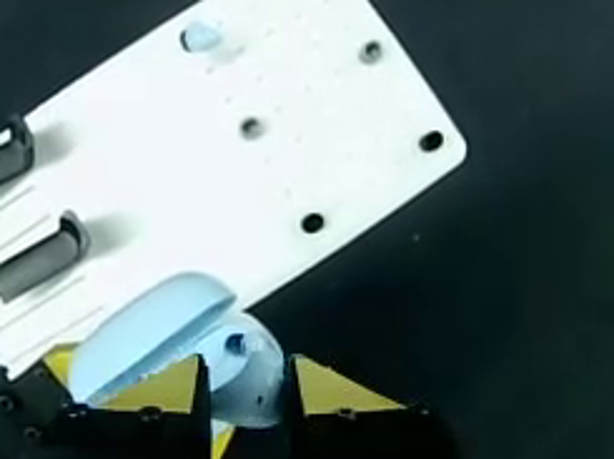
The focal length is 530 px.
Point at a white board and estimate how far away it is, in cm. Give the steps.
Location: (196, 159)
Opposite edges: (110, 61), (262, 297)
Apparent span = sqrt((262 - 110)^2 + (297 - 61)^2) = 281 px
Actual span ≈ 15.8 cm
Depth = focal length * actual span / apparent span = 530 * 15.8 / 281 = 29.8 cm
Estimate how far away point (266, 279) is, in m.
0.280
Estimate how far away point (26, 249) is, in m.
0.261
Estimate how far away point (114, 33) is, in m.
0.304
